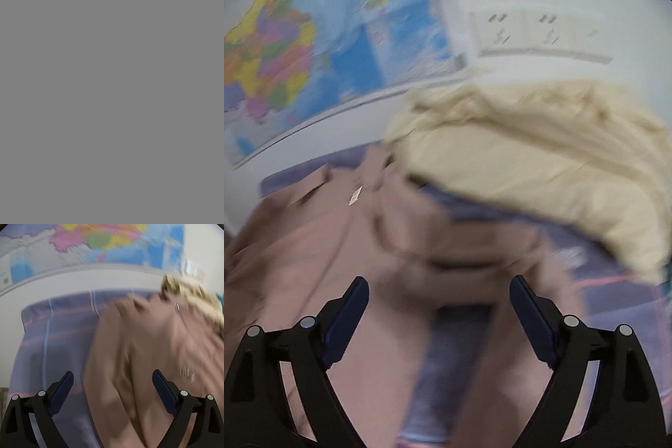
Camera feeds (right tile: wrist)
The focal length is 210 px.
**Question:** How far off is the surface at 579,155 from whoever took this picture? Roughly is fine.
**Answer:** ~17 cm

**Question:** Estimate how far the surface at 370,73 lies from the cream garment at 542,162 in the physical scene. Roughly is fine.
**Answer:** ~31 cm

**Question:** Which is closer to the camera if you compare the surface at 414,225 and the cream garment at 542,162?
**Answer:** the cream garment at 542,162

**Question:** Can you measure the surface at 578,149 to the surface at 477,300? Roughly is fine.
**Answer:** ~17 cm

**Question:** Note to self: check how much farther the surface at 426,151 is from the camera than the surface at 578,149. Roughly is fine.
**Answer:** ~9 cm

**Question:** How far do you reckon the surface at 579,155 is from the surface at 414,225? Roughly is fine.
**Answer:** ~19 cm

